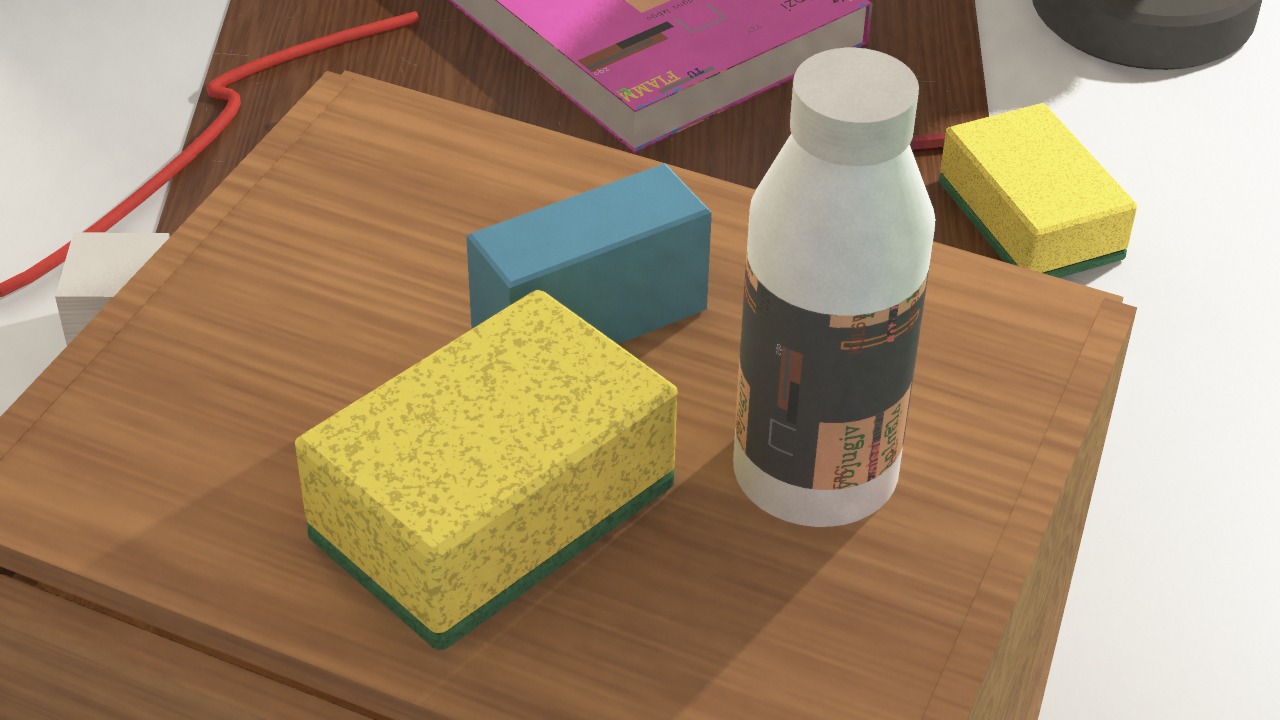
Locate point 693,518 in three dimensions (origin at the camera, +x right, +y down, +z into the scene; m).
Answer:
(0.015, 0.044, 0.581)

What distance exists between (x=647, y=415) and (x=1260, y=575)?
1.404ft

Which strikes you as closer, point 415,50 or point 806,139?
point 806,139

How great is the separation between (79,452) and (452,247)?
0.134 m

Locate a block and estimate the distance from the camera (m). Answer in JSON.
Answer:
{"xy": [601, 256], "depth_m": 0.601}

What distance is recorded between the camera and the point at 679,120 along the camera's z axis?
1.099 meters

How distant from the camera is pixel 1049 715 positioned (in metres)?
0.835

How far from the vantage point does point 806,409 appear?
549 mm

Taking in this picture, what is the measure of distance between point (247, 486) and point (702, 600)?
132 mm

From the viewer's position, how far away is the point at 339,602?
0.558 metres

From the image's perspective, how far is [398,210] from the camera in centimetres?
67.4

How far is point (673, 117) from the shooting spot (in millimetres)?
1094

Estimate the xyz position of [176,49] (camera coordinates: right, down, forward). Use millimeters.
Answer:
(-252, -169, 1149)

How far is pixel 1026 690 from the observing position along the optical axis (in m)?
0.692

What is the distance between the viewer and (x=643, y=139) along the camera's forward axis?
1089 mm

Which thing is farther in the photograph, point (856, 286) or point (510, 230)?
point (510, 230)

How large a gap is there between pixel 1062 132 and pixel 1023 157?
30 millimetres

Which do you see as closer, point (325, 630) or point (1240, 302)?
point (325, 630)
